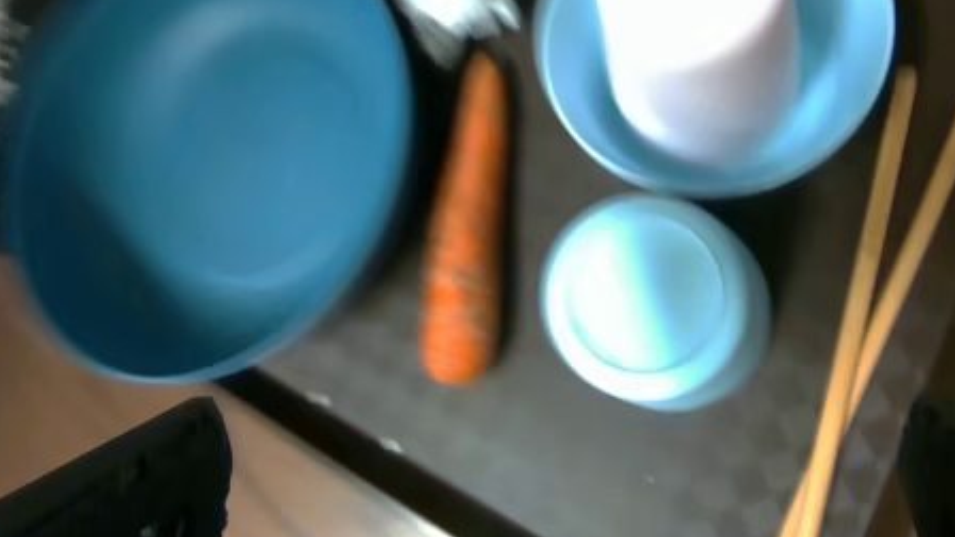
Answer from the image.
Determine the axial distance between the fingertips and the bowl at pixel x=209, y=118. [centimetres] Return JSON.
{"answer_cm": 25.7}
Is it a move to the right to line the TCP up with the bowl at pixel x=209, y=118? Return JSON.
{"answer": false}
